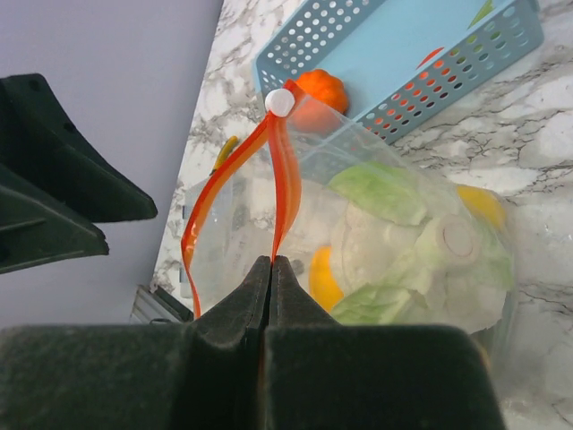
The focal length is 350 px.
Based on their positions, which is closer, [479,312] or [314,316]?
[314,316]

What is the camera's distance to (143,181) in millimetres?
806

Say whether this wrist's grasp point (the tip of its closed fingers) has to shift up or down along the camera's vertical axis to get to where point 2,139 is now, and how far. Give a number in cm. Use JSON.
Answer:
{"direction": "up", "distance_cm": 6.6}

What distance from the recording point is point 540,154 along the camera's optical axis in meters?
0.299

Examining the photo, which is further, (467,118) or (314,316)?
(467,118)

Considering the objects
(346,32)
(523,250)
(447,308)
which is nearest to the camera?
(447,308)

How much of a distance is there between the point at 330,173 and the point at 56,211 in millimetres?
153

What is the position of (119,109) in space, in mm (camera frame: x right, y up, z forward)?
(-365, 231, 752)

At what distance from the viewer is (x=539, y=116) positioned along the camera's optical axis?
0.998 feet

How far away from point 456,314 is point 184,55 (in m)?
0.837

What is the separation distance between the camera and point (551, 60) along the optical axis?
12.05 inches

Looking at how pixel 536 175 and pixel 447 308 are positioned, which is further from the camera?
pixel 536 175

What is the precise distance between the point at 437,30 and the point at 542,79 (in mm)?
132

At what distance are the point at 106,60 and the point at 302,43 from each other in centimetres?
47.0

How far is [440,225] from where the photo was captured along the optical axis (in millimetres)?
199

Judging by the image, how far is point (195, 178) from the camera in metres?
0.740

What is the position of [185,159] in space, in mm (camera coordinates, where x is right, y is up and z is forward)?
(-232, 128, 789)

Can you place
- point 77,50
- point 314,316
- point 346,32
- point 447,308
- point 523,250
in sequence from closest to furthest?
1. point 314,316
2. point 447,308
3. point 523,250
4. point 346,32
5. point 77,50

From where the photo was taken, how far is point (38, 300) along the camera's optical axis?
27.81 inches

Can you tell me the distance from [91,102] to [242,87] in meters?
0.319

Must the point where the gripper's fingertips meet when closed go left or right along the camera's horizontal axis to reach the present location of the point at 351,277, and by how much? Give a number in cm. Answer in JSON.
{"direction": "right", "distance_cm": 4.3}

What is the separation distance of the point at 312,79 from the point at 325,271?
0.985 feet

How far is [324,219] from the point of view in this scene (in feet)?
0.732

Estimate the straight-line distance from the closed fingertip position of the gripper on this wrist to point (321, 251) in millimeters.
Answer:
81

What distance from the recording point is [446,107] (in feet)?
1.201

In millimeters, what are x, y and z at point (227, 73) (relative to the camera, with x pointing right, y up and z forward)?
(-126, 296, 725)

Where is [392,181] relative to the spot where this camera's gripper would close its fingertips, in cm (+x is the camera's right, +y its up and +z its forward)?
(7.0, 4.2, 6.8)
